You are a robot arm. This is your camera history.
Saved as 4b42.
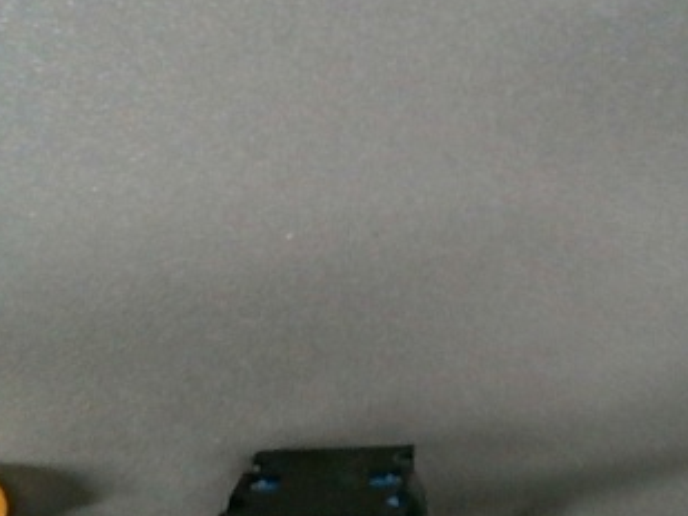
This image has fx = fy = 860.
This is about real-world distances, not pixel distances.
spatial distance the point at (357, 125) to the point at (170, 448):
3 inches
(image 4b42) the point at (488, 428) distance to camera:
7 inches
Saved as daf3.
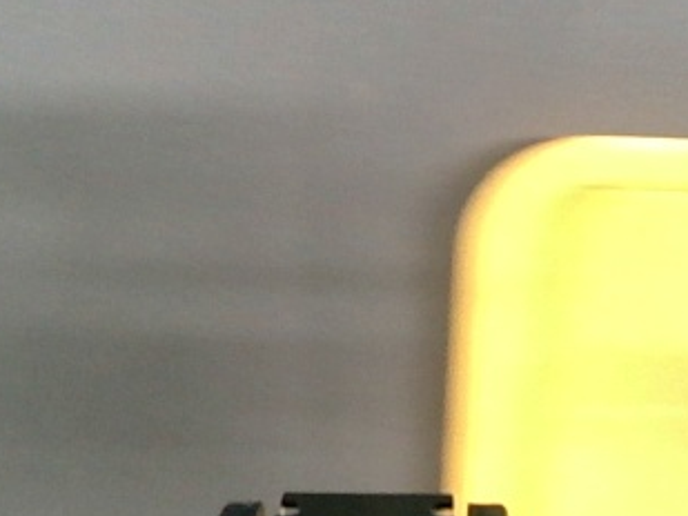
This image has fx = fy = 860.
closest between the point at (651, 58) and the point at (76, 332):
the point at (651, 58)
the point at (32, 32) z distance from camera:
11 inches
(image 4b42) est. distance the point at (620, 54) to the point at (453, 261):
2 inches
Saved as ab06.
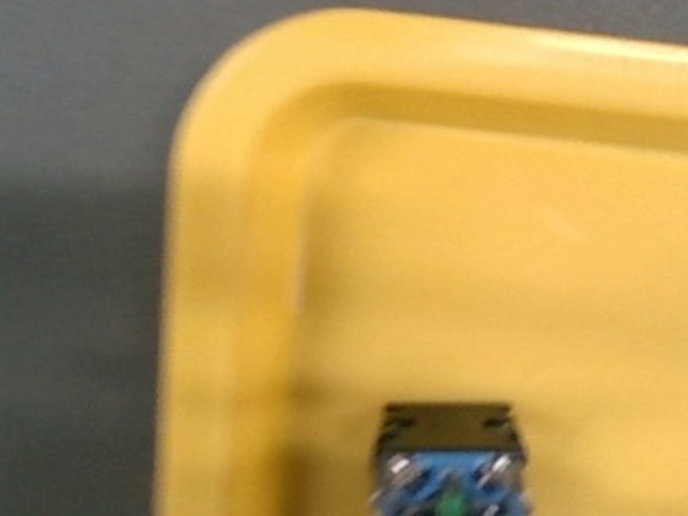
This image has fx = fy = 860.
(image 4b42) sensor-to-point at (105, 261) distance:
7 inches
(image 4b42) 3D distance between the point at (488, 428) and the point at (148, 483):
3 inches
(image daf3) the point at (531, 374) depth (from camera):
12 inches
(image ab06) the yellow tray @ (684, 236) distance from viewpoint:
8 inches
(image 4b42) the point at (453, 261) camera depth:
6 inches
